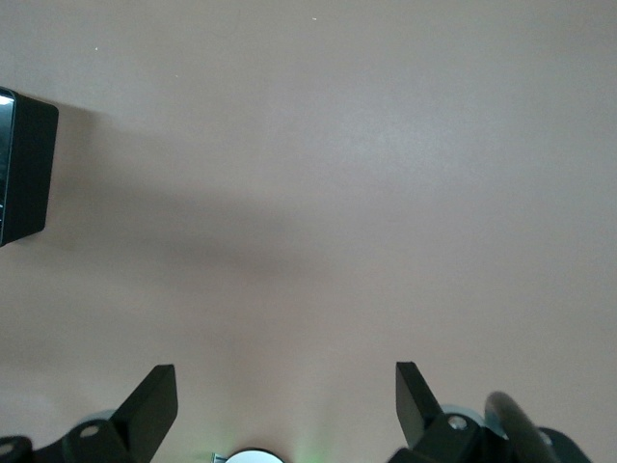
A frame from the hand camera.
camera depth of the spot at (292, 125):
62cm
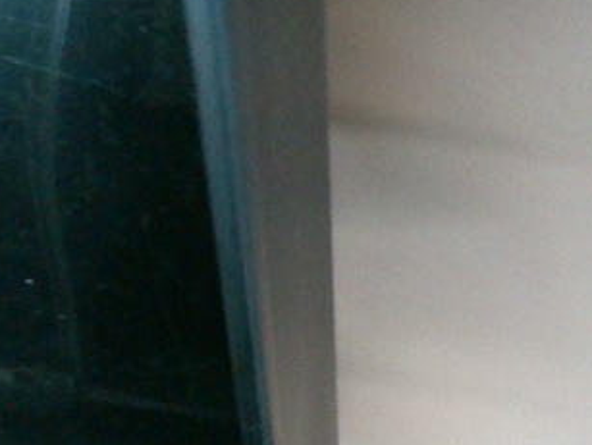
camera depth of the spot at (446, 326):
30cm
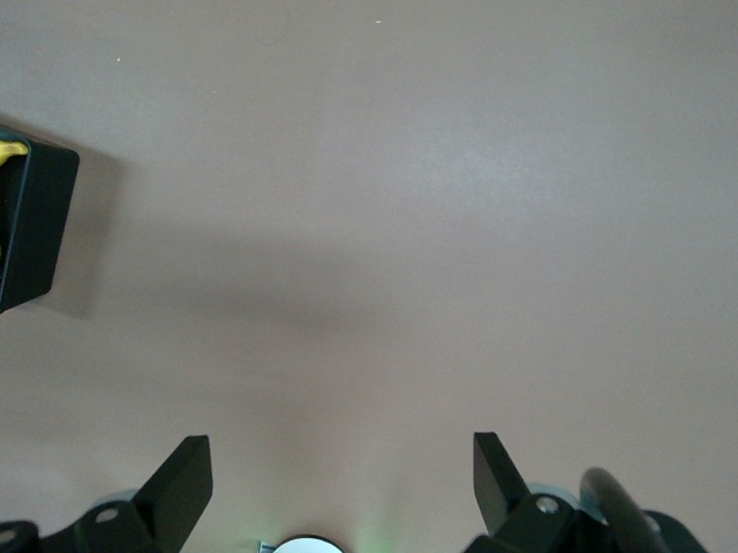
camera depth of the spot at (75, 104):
63cm
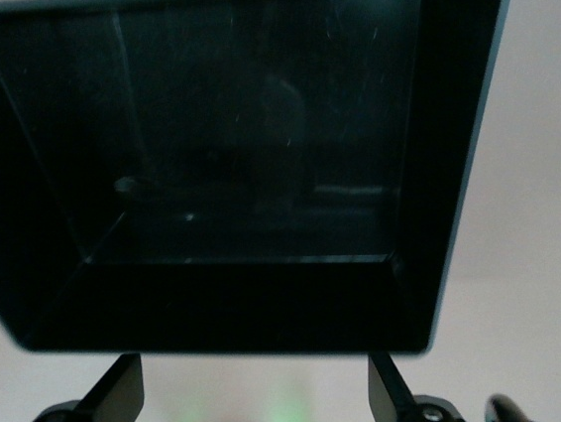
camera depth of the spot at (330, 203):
33cm
